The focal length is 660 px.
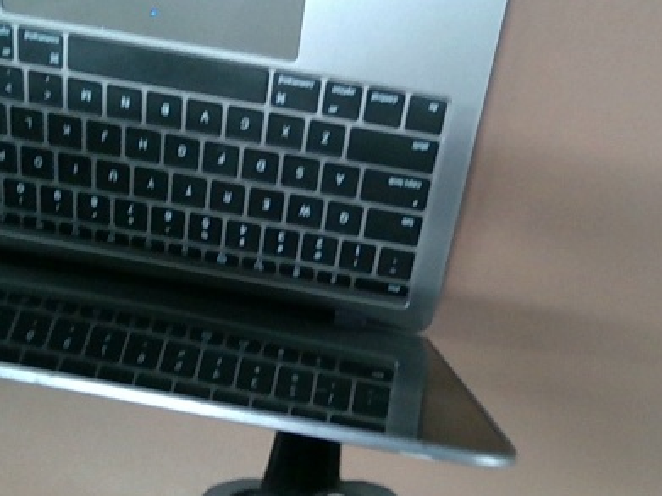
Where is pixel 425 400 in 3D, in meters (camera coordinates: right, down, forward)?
(0.037, 0.058, 0.254)

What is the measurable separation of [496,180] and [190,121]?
0.145 m

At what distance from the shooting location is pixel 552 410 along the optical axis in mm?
349

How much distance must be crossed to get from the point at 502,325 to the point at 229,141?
16.4cm

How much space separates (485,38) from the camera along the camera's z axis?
0.274 metres

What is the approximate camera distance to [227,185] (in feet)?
1.024

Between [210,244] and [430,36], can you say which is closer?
[430,36]

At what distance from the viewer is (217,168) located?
1.015ft

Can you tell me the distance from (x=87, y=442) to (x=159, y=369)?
6.84 inches

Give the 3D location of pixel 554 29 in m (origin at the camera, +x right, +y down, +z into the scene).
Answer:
(0.097, -0.095, 0.277)

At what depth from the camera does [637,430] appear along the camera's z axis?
348 mm

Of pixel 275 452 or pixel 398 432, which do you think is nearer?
pixel 275 452

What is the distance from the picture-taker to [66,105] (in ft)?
1.007

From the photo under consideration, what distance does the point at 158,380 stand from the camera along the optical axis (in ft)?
0.799

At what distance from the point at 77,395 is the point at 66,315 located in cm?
12.1

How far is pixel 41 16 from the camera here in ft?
0.961

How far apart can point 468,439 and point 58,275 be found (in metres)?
0.225

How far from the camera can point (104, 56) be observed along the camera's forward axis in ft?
0.971

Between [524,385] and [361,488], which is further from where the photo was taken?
[524,385]

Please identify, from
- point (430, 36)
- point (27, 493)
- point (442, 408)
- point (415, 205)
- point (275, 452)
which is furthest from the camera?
point (27, 493)

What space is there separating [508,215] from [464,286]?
0.140 ft

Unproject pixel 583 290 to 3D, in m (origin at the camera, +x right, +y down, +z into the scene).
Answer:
(0.125, 0.021, 0.321)

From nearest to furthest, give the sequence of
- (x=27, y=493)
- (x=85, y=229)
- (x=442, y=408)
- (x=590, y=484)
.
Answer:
(x=442, y=408), (x=85, y=229), (x=590, y=484), (x=27, y=493)
